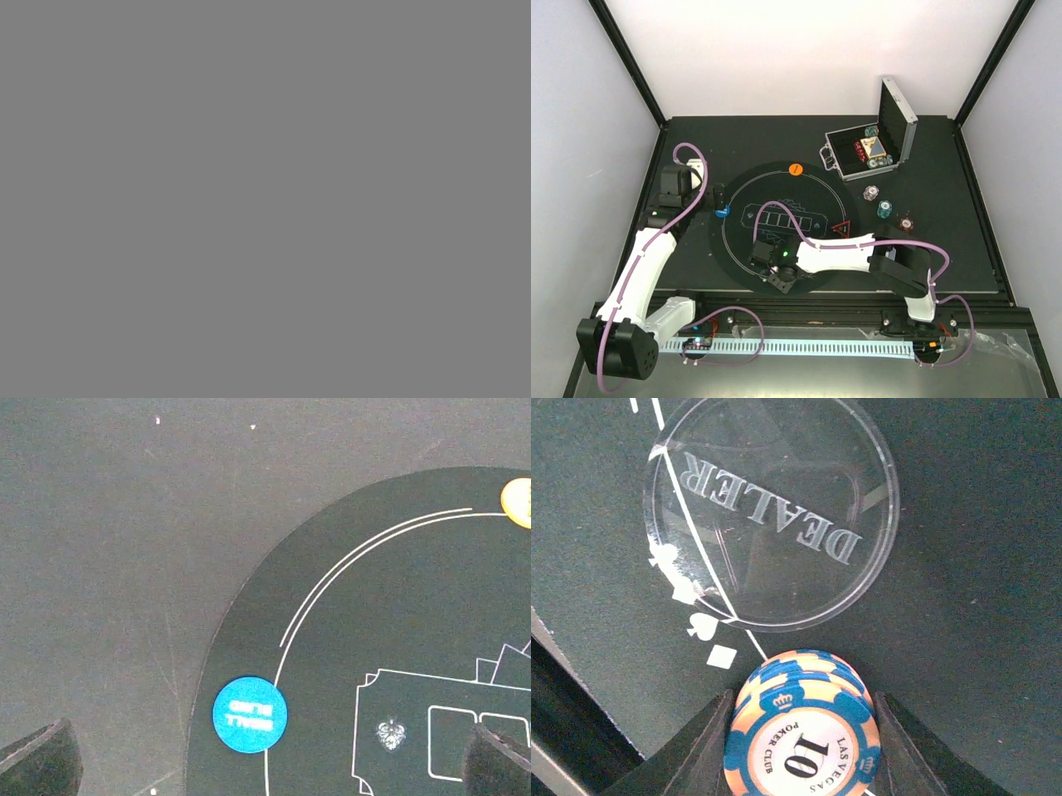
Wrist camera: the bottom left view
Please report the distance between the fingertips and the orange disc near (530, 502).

35.8 cm.

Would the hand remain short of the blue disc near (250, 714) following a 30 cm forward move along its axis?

Nope.

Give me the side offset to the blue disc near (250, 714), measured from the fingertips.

1.6 cm left.

